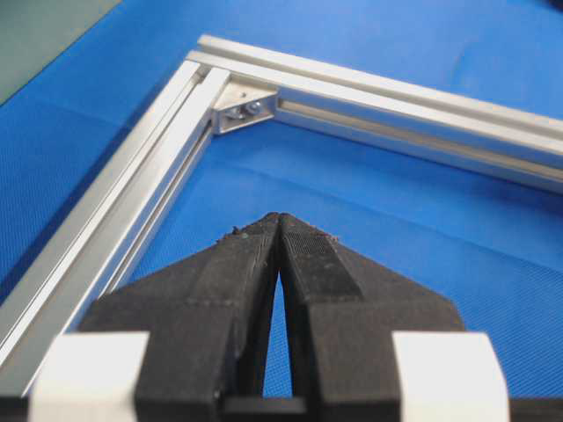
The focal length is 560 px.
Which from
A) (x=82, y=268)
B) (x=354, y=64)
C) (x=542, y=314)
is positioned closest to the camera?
(x=82, y=268)

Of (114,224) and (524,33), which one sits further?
(524,33)

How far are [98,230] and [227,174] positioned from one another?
86 mm

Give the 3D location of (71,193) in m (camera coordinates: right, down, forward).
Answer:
(-0.100, -0.007, 0.282)

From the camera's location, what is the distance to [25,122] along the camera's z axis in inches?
12.35

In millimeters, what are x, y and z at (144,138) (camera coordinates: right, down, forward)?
(-61, -33, 270)

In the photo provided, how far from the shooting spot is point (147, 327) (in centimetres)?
7.0

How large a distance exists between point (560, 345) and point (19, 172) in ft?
0.904

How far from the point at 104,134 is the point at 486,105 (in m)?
0.210

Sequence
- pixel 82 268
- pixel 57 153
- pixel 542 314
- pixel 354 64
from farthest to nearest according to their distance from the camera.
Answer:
pixel 354 64, pixel 57 153, pixel 542 314, pixel 82 268

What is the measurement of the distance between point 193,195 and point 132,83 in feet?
0.327

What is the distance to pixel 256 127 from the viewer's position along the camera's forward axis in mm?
324

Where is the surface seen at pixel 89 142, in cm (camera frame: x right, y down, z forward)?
(-10.0, -3.5, 30.7)

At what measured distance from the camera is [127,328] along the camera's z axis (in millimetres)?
70

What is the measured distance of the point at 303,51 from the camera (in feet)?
1.246

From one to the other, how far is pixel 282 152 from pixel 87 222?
0.397 ft

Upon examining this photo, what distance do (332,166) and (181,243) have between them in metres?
0.096

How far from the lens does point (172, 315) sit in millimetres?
72

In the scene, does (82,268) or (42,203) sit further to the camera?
(42,203)

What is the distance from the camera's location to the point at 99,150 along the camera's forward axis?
0.996 ft

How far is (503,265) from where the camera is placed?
27.7 centimetres

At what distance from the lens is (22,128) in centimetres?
31.0
